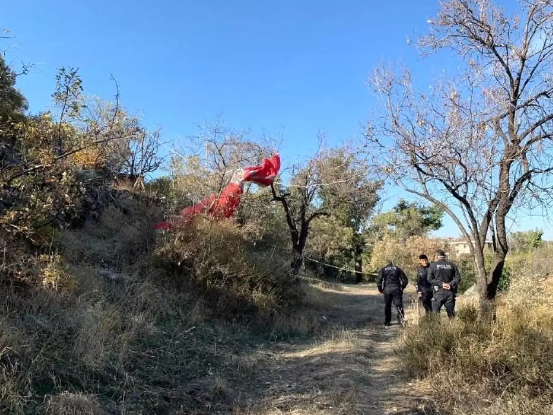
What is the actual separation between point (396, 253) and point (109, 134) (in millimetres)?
21392

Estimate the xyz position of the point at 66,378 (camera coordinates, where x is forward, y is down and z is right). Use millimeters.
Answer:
(4431, 1731, -2129)

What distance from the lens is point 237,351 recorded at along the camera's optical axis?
7327mm

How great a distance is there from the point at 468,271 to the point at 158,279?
16.2 m

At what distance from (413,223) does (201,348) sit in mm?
28303

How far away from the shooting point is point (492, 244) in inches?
294

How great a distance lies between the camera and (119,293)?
7142 millimetres

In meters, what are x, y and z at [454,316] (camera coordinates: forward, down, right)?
(8.13, 2.05, 3.33)

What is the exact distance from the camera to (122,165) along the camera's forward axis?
707 inches

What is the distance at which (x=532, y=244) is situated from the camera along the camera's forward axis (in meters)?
22.7

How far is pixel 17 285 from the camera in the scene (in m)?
5.80

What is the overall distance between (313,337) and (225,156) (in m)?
8.49

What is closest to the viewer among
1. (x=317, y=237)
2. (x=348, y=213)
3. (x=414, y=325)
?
(x=414, y=325)

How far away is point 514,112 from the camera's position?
6.77m

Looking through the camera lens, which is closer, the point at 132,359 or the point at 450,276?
the point at 132,359

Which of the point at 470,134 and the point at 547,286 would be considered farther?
the point at 547,286

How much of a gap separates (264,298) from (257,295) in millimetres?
195

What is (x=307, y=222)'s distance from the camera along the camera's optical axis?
56.2 ft

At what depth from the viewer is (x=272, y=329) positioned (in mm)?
9032

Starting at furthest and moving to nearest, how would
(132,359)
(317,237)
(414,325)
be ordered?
(317,237) → (414,325) → (132,359)

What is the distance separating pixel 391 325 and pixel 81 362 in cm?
794

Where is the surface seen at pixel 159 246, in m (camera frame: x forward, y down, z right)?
(9.01, 0.80, -2.41)

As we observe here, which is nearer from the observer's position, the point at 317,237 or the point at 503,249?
the point at 503,249
